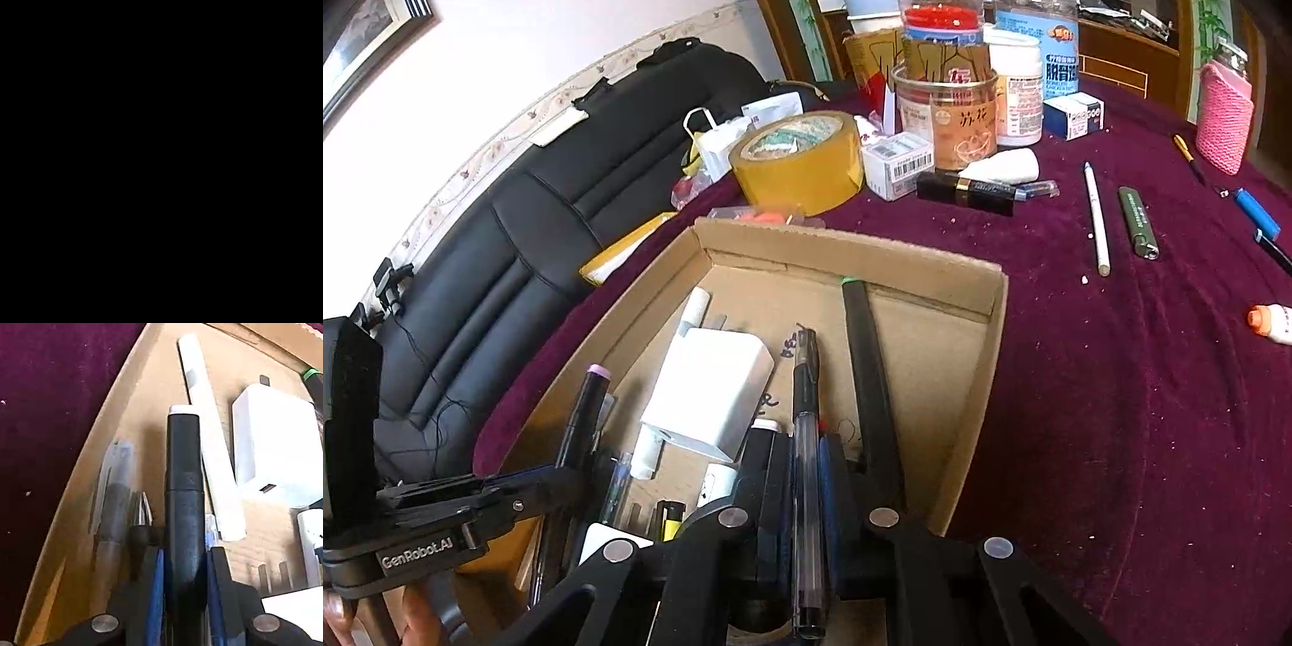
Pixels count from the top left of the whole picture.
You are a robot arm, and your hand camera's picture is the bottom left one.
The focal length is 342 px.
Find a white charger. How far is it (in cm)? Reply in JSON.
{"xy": [276, 444], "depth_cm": 16.6}
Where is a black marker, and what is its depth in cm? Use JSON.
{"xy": [184, 494], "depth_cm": 12.3}
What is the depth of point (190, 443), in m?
0.13
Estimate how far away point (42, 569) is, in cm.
9.4
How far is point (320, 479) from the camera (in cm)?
16.9
